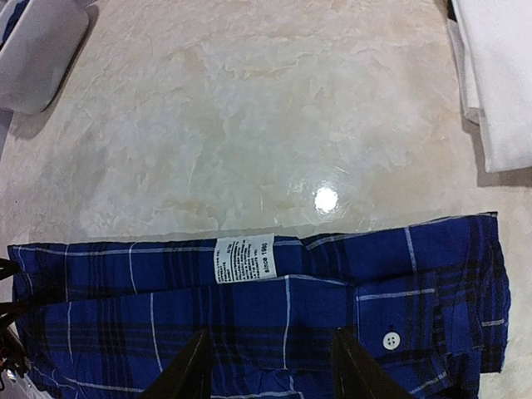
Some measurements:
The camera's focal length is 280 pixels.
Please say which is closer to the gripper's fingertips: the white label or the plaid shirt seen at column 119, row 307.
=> the white label
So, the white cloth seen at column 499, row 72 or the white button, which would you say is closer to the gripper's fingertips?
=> the white button
